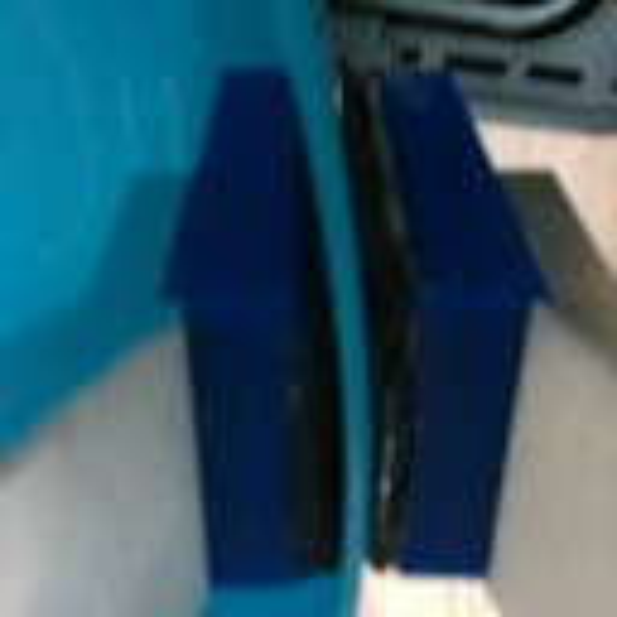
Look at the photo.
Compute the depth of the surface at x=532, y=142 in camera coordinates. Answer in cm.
36.0
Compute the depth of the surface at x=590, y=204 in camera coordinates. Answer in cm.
36.7
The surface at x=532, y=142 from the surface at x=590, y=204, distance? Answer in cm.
4.7
